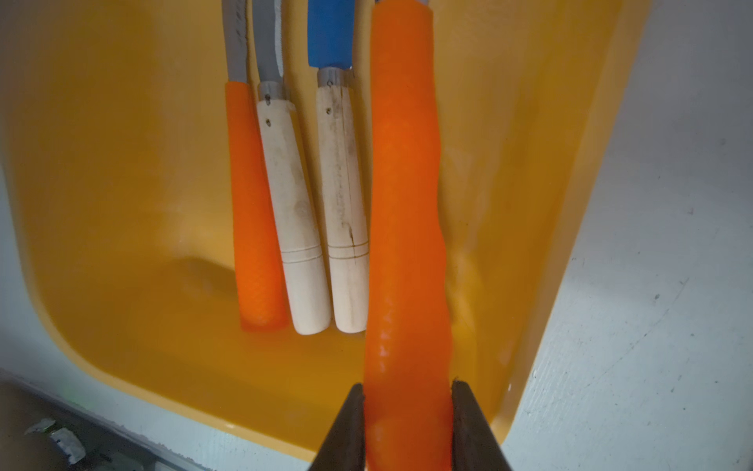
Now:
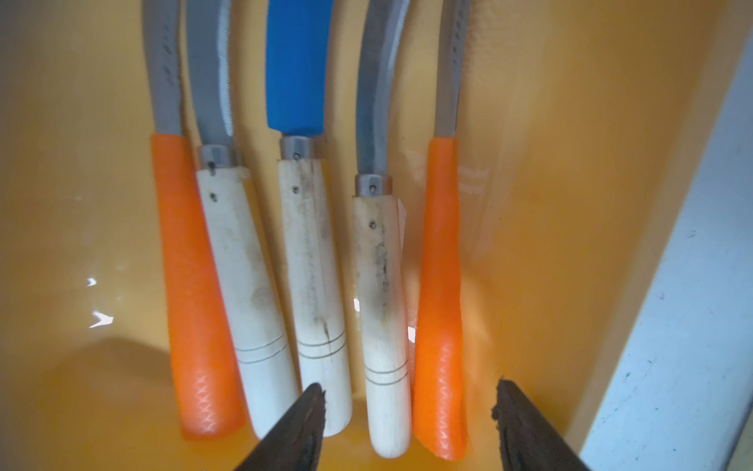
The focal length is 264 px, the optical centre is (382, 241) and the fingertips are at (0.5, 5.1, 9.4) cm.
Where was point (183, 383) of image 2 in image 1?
[244, 282]
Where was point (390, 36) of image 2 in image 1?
out of view
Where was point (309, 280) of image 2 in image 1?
[338, 189]
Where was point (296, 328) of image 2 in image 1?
[327, 232]
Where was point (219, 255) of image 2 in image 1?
[270, 171]
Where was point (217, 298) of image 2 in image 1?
[269, 211]
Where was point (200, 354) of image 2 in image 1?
[256, 259]
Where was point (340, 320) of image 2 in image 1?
[363, 231]
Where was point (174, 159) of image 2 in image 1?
[241, 100]
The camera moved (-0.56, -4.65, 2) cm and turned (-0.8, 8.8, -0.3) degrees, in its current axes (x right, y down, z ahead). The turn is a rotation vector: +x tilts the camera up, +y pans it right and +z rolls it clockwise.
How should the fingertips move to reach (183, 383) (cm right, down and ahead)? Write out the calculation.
Match in image 1: (244, 282)
Lens distortion: small
Corrected for the turn = (244, 282) rotated by (0.8, -8.8, 0.3) degrees = (188, 281)
Shift in y = 281 - 383 = -102 px
Pixels from centre = 281 - 241 = 40 px
Depth = (focal length * move down - pixels from centre * move ahead) / shift = (264 * (-4.65) - 40 * 2) / (-102) = (-1227.6 - 80) / (-102) = -1307.6 / (-102) = 12.8 cm
Right of the camera: about -9.7 cm
Down from the camera: about 6.4 cm
From the fingertips = (right, down, depth) - fingertips = (-9.7, 6.4, 12.8) - (0.5, 5.1, 9.4) = (-10.2, 1.3, 3.4) cm
Between the fingers? no
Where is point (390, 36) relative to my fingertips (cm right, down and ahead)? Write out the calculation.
Match in image 1: out of view, so can't triangulate
Depth by eye: about 10.3 cm
Right of the camera: about 0.3 cm
Down from the camera: about -7.5 cm
From the fingertips = (right, down, depth) - fingertips = (0.3, -7.5, 10.3) - (0.5, 5.1, 9.4) = (-0.2, -12.6, 0.9) cm
Between the fingers? no
